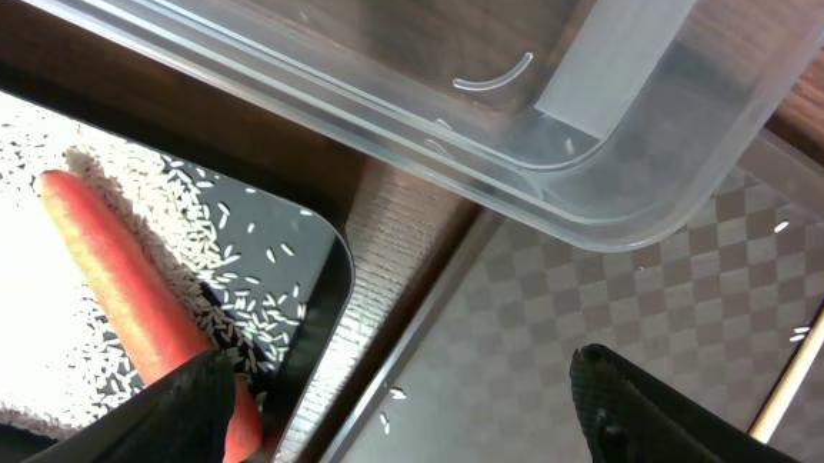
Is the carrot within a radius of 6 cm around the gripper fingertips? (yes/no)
No
